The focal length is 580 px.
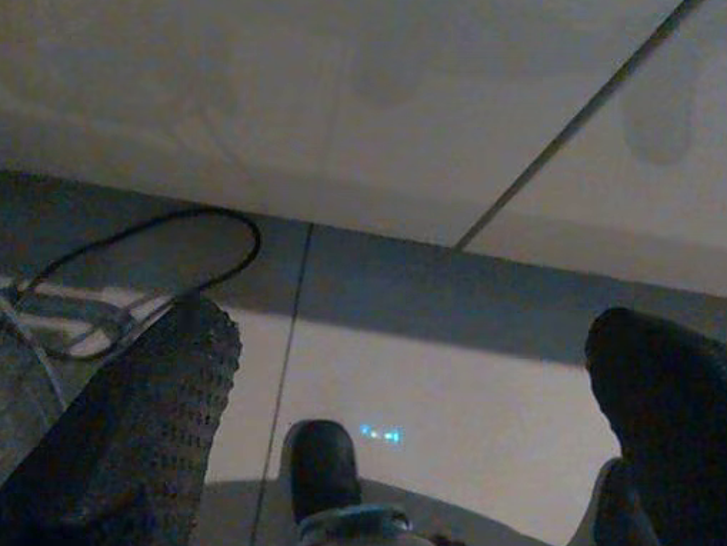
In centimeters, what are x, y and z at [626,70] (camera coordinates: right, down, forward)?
(11.1, -8.5, 24.6)

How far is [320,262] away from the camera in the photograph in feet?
2.044

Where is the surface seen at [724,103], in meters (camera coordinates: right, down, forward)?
(0.158, -0.074, 0.254)

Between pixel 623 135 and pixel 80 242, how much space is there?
0.532m

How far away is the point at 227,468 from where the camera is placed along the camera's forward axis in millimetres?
578

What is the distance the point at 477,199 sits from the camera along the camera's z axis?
40.9cm

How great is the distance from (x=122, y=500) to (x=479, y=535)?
59.9cm

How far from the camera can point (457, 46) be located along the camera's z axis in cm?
24.7

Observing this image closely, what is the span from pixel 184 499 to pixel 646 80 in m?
0.252

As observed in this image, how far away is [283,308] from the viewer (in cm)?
61.2

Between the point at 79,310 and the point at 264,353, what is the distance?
0.193 metres

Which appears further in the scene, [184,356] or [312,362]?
[312,362]

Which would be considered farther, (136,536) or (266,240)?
(266,240)

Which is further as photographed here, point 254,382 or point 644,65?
point 254,382

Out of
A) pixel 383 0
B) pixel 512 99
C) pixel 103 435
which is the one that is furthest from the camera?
pixel 512 99

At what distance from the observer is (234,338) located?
10.4cm

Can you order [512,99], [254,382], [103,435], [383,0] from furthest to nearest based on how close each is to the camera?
1. [254,382]
2. [512,99]
3. [383,0]
4. [103,435]

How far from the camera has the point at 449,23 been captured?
234 millimetres

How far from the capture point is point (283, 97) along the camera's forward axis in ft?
1.035

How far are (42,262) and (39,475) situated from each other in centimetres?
61.4

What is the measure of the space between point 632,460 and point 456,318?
0.540 m

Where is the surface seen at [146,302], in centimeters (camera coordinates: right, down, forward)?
(-22.5, 3.2, 60.0)

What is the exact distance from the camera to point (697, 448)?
72 mm
